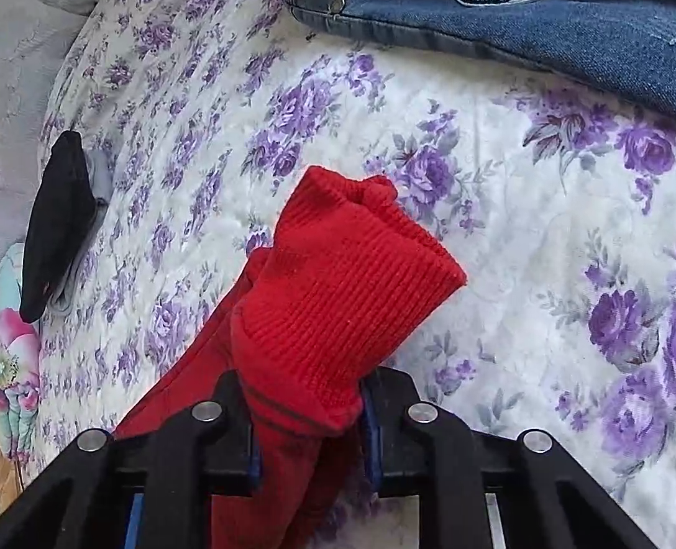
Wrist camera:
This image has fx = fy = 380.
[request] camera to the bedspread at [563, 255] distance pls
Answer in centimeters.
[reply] Approx. 9.1 centimeters.
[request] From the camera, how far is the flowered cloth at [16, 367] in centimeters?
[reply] Approx. 53.8 centimeters.
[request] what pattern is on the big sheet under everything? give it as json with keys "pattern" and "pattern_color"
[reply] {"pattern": "floral", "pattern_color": "purple"}
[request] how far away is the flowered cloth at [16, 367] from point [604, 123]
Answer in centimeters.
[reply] Approx. 87.1 centimeters.
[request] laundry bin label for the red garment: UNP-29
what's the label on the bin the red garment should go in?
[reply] the bin's label is UNP-29.
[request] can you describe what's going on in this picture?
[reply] a black gripper is reaching over a light sheet with purple flowers and has a red knitted garment between its jaws. some blue denim lies at the top right, and a small black piece of fabric sits over on the left.
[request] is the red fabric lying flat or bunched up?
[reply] it's bunched up between the gripper's jaws.
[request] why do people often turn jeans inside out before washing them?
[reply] it helps keep the color on the outside from fading.
